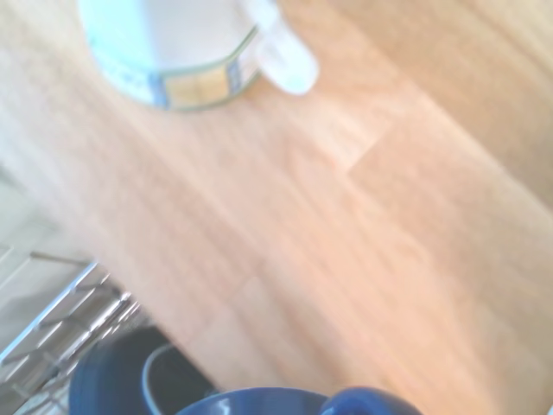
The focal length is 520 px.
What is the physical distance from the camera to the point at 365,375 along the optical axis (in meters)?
0.212

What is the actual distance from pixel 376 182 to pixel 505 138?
62 mm

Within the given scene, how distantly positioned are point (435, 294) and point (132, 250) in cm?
12.6

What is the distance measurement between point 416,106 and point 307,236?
0.076 m

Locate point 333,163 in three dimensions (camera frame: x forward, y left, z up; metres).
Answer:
(0.221, -0.021, 0.020)

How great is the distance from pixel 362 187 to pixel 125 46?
0.108m

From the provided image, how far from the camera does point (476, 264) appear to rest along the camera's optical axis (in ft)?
0.726

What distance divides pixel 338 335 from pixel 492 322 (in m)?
0.065

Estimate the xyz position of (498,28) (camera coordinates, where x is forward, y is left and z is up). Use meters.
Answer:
(0.238, -0.098, 0.083)

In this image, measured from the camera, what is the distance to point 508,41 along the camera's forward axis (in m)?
0.238

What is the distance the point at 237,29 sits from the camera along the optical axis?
18.7 centimetres

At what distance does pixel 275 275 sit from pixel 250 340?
0.028 metres

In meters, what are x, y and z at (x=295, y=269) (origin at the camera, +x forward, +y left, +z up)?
(0.214, -0.005, -0.024)

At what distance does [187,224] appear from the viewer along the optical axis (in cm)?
21.3

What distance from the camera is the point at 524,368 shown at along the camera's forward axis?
21.7 centimetres

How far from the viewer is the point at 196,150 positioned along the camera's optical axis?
0.217 meters

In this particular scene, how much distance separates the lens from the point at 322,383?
21.0 centimetres

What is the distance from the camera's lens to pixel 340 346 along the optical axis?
0.212m
